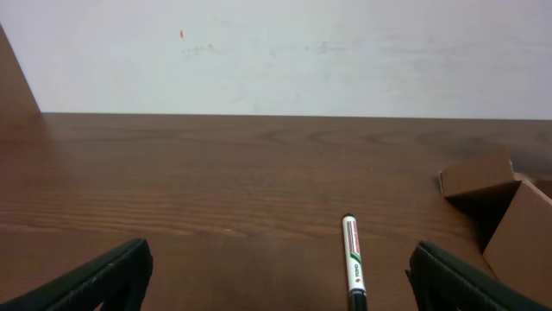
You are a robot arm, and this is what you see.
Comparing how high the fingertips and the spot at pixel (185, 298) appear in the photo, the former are higher.
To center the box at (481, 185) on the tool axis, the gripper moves 0.221 m right and 0.088 m down.
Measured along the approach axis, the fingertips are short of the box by 0.186 m.
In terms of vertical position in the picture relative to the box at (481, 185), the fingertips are further down.
